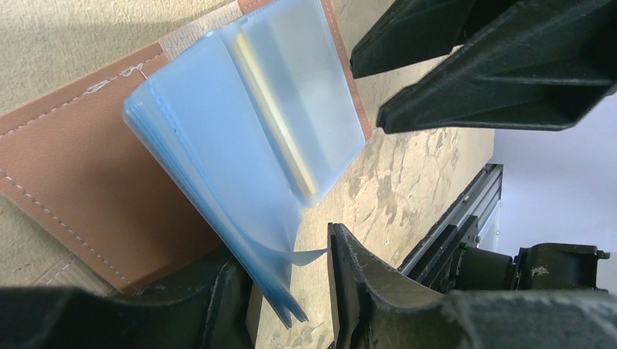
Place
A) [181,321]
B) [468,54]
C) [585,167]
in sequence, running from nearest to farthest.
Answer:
[181,321], [468,54], [585,167]

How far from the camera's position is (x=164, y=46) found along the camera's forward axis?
11.1cm

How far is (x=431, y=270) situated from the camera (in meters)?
0.357

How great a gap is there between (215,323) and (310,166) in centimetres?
9.6

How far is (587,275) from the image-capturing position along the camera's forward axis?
303mm

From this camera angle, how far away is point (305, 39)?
15.5 centimetres

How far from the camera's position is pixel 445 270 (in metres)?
0.375

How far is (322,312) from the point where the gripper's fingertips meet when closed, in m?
0.093

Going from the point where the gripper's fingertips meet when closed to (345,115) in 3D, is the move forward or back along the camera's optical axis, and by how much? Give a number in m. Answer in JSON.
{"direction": "forward", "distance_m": 0.037}

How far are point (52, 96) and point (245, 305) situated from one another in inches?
3.62

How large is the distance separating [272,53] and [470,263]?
367mm

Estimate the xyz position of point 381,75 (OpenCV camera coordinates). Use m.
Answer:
(0.051, -0.074, 0.230)

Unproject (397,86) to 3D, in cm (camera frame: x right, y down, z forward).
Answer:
(6.8, -7.1, 25.1)

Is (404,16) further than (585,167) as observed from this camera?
No

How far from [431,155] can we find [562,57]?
0.216 m

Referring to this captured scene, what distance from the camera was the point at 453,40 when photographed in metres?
0.151

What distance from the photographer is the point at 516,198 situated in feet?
2.004

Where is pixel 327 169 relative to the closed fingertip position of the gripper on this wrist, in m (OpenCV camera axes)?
(0.015, -0.028, 0.028)

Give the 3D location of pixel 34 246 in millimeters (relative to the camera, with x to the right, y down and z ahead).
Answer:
(-81, 21, 91)

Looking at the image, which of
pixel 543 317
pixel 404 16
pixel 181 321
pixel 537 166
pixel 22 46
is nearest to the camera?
pixel 543 317

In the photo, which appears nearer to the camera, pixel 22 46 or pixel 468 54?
pixel 22 46

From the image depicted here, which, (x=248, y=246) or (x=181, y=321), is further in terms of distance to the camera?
(x=248, y=246)

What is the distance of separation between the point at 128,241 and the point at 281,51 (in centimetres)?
10.0

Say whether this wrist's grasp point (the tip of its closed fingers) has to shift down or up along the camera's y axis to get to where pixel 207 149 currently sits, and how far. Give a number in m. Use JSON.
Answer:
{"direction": "up", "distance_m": 0.033}

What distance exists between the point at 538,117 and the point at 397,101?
0.062 m

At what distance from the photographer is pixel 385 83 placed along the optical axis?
0.237m

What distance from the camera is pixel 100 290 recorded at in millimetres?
105
